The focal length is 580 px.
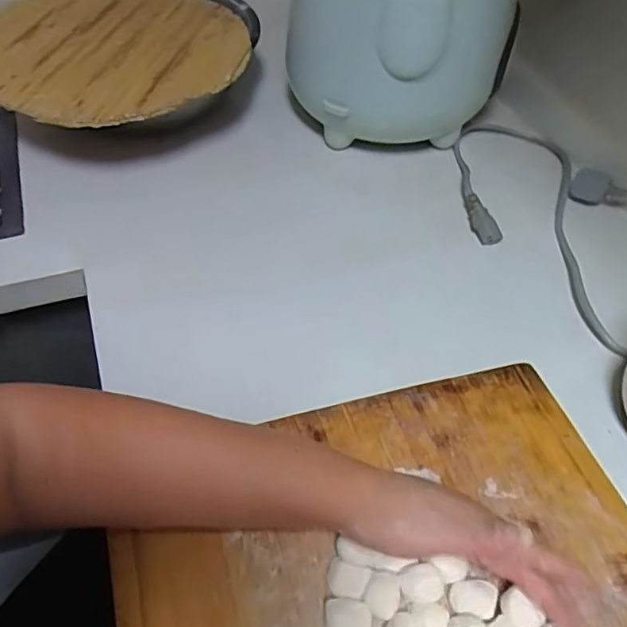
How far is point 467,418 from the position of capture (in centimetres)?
46.1

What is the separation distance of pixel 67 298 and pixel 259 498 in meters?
0.355

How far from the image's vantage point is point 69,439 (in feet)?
1.054

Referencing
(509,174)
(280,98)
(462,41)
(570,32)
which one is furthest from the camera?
(570,32)

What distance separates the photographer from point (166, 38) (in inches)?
27.77

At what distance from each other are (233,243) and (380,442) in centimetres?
29.9

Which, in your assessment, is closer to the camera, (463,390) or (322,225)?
(463,390)

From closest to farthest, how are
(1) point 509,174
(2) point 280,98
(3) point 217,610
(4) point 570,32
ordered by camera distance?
(3) point 217,610
(1) point 509,174
(2) point 280,98
(4) point 570,32

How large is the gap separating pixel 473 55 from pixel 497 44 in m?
0.028

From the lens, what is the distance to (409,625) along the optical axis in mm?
352

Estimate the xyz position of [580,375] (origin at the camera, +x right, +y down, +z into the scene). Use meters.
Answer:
(0.235, 0.054, 0.535)

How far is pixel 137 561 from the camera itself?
0.371 metres

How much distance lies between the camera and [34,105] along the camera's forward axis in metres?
0.574

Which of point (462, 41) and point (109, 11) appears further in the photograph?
point (109, 11)

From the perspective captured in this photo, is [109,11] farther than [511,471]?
Yes

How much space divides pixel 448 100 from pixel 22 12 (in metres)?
0.565

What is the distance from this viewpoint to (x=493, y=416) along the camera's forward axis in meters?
0.463

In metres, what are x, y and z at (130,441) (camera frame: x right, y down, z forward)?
(-0.108, 0.075, 0.332)

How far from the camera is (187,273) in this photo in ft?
2.081

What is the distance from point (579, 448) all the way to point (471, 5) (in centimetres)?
41.4

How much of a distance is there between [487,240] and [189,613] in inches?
18.01

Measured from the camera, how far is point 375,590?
366 millimetres

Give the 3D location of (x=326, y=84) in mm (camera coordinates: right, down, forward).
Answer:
(14, -265, 667)
